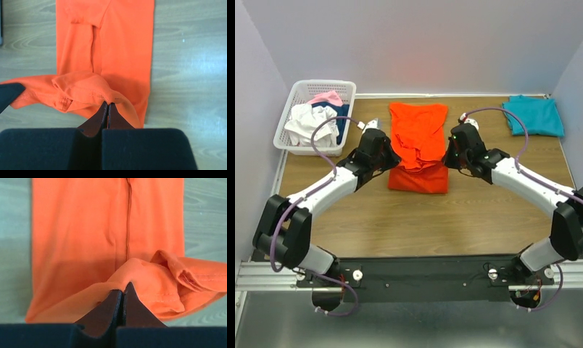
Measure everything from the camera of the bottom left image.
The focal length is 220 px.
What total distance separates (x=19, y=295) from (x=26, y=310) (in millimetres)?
18

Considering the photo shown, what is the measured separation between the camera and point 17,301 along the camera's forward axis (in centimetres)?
23.3

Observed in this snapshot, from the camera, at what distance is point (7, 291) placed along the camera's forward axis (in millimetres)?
228

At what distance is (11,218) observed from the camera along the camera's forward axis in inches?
8.83

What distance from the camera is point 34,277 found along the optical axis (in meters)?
0.23

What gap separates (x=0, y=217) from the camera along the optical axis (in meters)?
0.22

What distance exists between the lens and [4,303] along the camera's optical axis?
0.23 meters

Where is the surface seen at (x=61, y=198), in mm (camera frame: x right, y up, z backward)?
(-56, 69, -237)

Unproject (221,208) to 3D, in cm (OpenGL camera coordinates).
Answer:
(19.9, 10.2, -38.0)

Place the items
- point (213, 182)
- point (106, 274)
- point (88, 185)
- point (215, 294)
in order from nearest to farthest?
point (215, 294)
point (88, 185)
point (106, 274)
point (213, 182)

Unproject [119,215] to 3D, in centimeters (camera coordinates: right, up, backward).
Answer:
(0.7, 6.0, -27.4)

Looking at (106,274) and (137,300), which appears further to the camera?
(106,274)

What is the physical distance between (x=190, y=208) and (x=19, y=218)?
0.25m

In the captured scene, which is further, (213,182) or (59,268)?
(213,182)

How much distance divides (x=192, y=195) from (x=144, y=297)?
0.791ft

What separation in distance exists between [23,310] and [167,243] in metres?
0.20

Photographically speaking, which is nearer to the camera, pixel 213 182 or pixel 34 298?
pixel 34 298

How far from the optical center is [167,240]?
30.5cm

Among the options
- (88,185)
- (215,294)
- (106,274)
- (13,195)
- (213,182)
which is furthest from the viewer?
(213,182)

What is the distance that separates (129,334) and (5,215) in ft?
0.74

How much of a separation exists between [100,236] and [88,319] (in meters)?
0.19

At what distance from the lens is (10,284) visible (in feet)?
0.75

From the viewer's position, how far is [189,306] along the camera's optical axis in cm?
19.2
